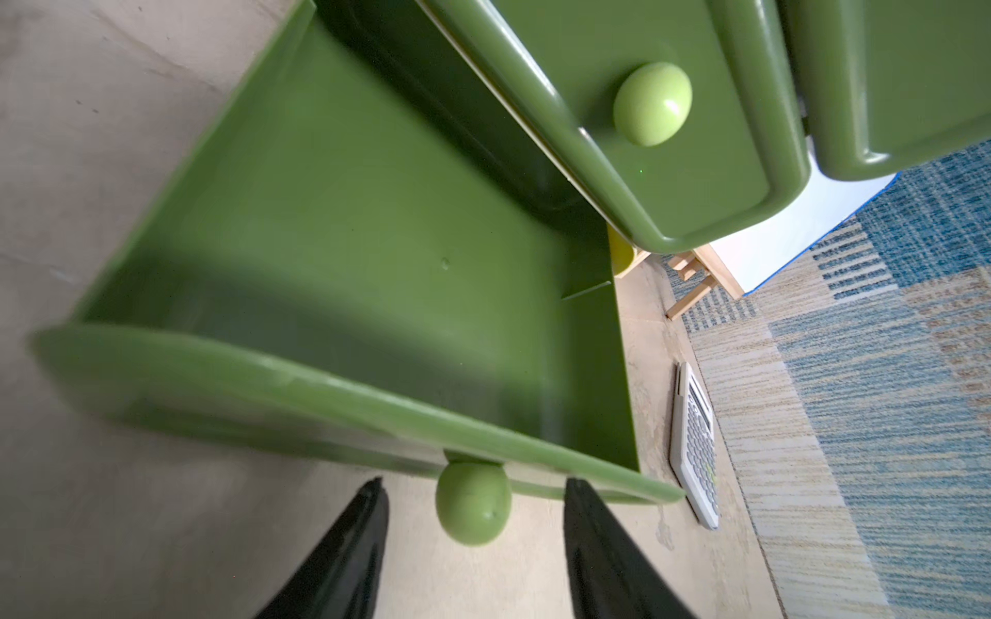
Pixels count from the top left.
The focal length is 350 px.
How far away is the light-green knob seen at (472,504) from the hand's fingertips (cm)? About 0.3 cm
